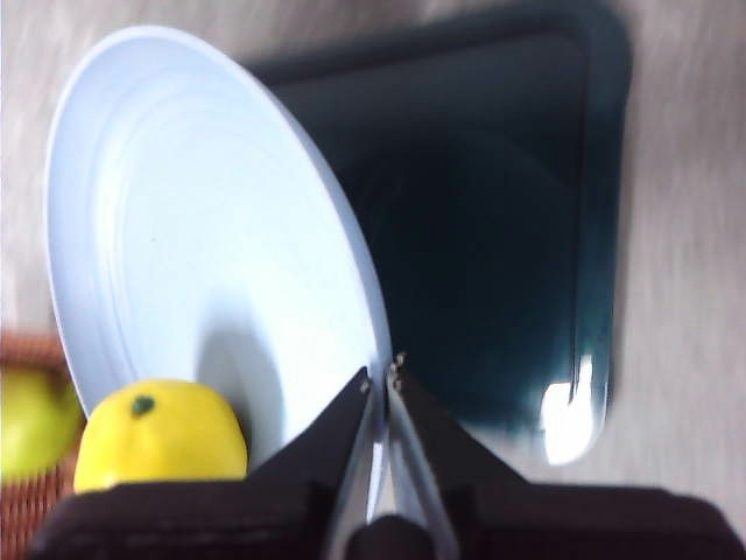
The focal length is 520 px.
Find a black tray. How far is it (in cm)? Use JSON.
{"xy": [467, 133], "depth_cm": 21.3}
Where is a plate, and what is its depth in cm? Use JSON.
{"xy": [211, 263], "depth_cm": 20.2}
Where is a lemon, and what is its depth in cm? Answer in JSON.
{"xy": [159, 428], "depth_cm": 18.3}
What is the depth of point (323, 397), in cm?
17.2
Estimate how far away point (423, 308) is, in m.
0.23
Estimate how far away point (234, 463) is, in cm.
19.3
